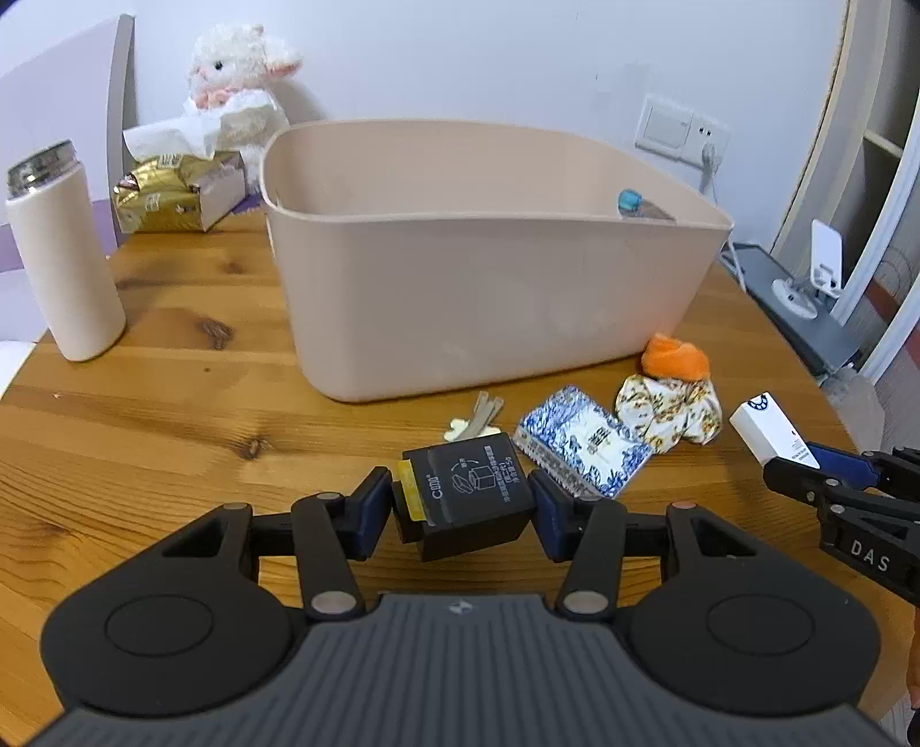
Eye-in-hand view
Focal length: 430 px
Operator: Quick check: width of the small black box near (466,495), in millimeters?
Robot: 41 millimeters.
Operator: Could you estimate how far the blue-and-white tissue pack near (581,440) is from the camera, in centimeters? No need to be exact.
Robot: 21 centimeters.
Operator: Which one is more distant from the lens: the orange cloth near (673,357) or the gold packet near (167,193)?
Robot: The gold packet.
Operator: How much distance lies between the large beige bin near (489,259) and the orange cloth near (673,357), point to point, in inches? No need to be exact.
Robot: 6 inches.
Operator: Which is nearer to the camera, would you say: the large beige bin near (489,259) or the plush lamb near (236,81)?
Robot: The large beige bin.
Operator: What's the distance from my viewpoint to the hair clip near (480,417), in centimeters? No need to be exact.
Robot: 23 centimeters.
